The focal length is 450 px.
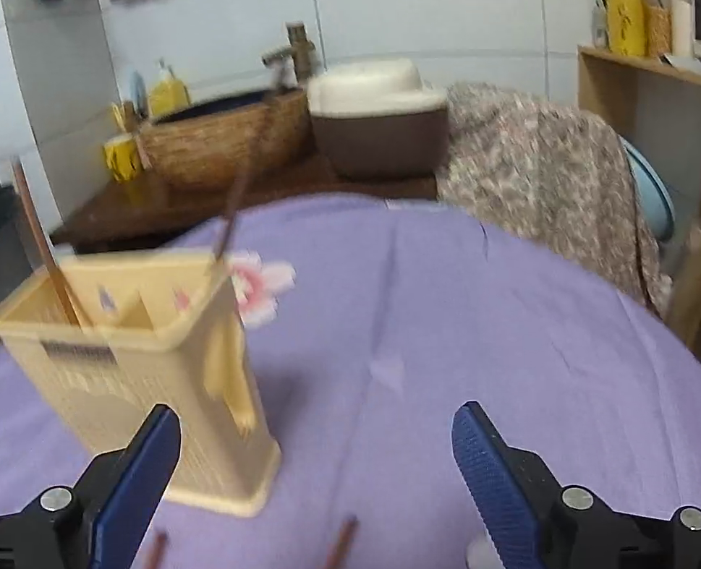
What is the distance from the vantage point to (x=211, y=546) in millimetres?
235

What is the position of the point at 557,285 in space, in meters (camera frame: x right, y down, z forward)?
(0.209, 0.000, 0.415)

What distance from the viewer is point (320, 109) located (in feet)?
2.186

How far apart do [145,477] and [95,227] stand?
84.7 centimetres

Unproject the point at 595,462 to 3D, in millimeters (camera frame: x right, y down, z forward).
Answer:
(167, 118, 251)

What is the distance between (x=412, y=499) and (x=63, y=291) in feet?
0.860

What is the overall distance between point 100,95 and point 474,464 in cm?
123.0

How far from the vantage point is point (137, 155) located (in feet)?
3.314

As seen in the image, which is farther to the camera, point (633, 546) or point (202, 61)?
point (202, 61)

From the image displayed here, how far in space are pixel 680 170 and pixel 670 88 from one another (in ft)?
0.683

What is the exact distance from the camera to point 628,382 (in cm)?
30.0

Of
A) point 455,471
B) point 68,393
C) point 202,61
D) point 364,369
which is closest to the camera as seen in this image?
point 68,393

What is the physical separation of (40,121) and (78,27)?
0.317 metres

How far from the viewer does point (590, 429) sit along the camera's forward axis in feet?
0.898

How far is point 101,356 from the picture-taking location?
0.595 ft

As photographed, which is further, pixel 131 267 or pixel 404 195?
pixel 404 195

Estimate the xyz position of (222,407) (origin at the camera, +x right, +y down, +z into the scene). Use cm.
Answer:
(-6.4, 6.2, 21.1)

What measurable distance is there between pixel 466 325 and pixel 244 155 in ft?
1.764

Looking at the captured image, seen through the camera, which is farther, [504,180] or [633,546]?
[504,180]

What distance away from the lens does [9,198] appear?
72.7cm

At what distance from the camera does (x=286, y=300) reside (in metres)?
0.449

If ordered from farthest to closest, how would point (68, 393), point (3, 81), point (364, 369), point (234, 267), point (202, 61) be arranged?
1. point (202, 61)
2. point (3, 81)
3. point (234, 267)
4. point (364, 369)
5. point (68, 393)

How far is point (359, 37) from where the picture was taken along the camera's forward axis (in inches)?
39.10
